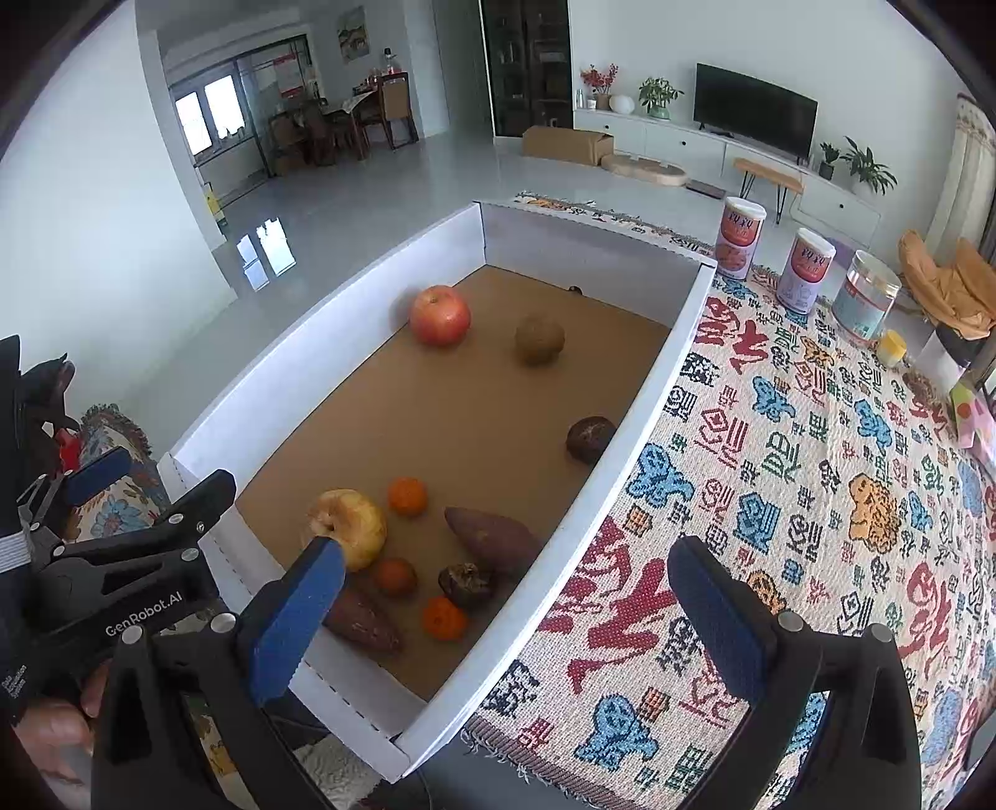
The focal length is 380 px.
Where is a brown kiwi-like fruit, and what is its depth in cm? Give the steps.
Pixel: (540, 338)
Edges: (540, 314), (540, 366)
Size in the image = 366 - 314 = 52 px
Real size ~ 5.2 cm
Distance from the camera = focal length * real size / size in the image = 380 * 5.2 / 52 = 38.0 cm
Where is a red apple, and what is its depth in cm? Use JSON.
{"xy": [439, 314], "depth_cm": 37.5}
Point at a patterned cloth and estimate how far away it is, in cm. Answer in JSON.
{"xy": [809, 498], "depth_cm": 27.8}
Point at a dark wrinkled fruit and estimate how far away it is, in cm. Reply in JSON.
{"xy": [465, 584], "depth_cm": 23.8}
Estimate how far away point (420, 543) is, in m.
0.286
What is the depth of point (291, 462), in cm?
33.8
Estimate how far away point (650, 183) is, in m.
2.033
